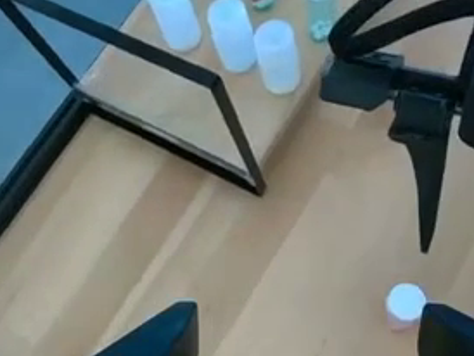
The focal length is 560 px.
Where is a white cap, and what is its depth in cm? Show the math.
Position in the image: (409, 296)
Edge pixels: (406, 284), (406, 329)
Apparent size = 329 - 284 = 45 px
True size ≈ 3.4 cm
Distance from the camera = focal length * true size / apparent size = 560 * 3.4 / 45 = 42.3 cm
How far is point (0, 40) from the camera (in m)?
1.748
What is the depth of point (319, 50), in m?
0.495
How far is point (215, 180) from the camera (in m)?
0.520
